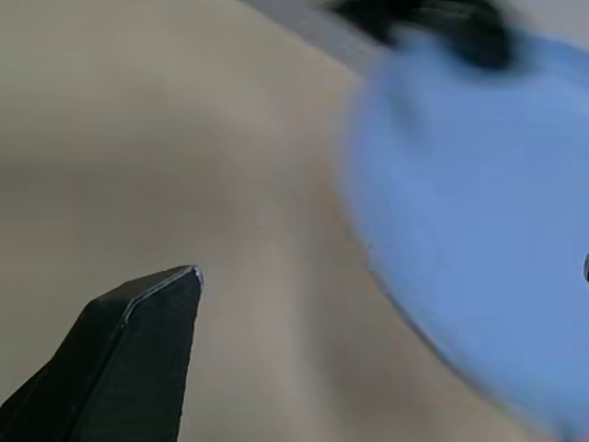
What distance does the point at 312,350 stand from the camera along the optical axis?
0.362 meters

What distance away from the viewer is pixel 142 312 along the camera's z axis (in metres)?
0.078

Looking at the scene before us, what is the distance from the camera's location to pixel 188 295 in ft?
0.317

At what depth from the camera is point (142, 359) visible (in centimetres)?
7.6

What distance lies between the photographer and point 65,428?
60mm

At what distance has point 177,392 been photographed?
89 mm

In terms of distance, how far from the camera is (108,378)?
0.067 metres
